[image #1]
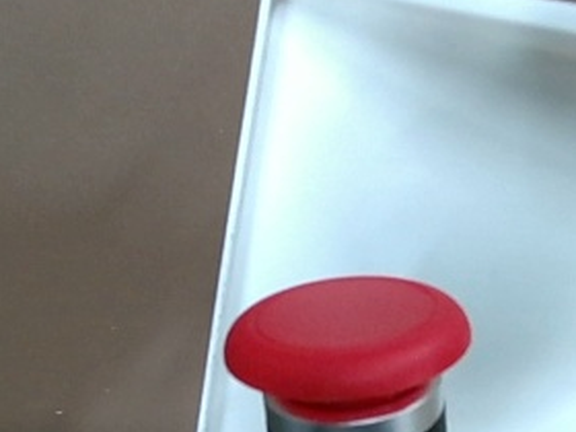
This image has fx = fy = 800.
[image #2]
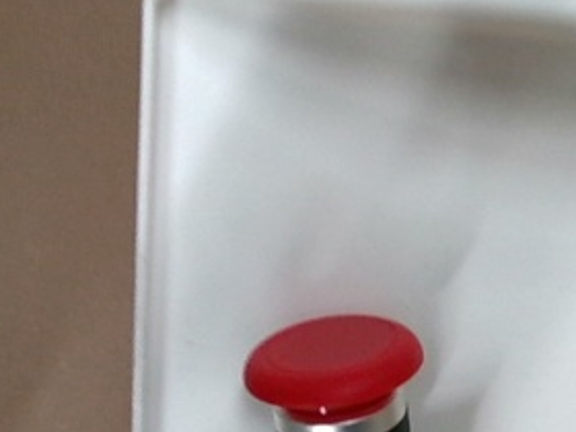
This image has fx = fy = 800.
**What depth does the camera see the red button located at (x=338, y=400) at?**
6.4 inches

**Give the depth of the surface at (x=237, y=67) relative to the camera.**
7.7 inches

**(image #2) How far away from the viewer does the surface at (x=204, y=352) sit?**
8.2 inches

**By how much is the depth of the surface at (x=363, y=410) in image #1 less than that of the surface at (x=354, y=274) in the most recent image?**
3.3 inches

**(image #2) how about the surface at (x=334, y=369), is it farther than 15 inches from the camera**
no

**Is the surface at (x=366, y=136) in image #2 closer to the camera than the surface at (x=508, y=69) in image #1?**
no

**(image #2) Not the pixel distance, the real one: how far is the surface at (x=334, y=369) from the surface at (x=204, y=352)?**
2.1 inches

